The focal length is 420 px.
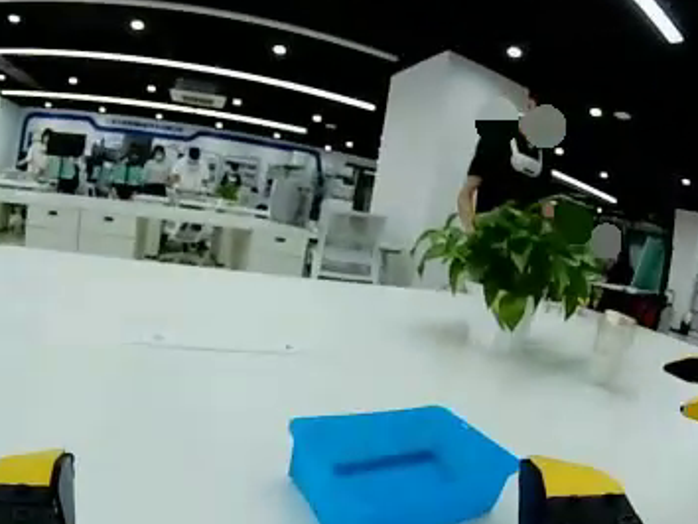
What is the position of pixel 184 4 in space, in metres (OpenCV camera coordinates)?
(-1.453, -2.397, 3.079)

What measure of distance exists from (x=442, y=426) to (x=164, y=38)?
5.012m

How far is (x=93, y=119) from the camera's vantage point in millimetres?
4788

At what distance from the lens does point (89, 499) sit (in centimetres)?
21.7

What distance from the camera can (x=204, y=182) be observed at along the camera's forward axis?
5105 mm

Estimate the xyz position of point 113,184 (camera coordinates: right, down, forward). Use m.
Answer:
(-3.074, -1.037, 4.762)

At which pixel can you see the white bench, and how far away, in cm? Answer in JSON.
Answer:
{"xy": [44, 377], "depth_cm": 34.8}

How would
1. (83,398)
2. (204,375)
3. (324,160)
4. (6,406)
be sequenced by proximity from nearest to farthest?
(6,406) → (83,398) → (204,375) → (324,160)

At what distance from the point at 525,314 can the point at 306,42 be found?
13.450 ft

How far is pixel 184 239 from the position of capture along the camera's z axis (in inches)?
177.14

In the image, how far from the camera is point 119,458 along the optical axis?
0.902 feet

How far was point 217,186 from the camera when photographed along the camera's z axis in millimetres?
5143

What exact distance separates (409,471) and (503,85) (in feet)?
12.829

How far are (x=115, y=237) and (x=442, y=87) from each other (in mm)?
2872

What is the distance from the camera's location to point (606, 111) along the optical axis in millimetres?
3616

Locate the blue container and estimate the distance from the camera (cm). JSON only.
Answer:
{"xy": [401, 477], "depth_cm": 34.1}

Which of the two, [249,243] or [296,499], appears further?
[249,243]

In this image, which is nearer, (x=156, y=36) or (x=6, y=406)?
(x=6, y=406)

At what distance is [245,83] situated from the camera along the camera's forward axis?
511.0cm
